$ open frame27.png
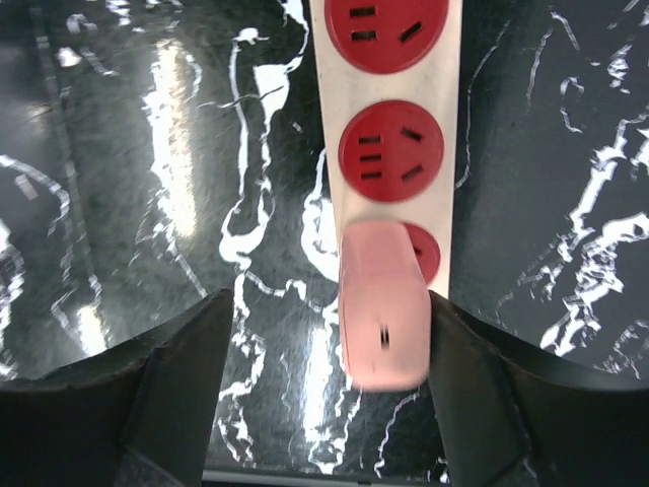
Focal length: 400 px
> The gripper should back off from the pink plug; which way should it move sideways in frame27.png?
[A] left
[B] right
A
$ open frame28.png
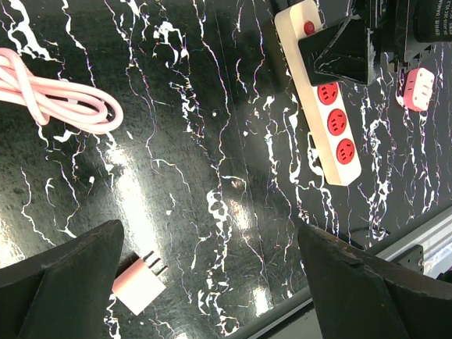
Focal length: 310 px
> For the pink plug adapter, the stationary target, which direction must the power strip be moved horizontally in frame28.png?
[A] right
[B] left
B
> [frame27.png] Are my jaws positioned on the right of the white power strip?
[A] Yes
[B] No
B
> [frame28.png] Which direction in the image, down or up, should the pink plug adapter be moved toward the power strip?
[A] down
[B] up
B
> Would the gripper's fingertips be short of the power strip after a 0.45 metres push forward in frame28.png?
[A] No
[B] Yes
A
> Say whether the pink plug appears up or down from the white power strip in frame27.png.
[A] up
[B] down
B
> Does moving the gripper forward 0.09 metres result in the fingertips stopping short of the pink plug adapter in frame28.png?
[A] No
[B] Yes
A
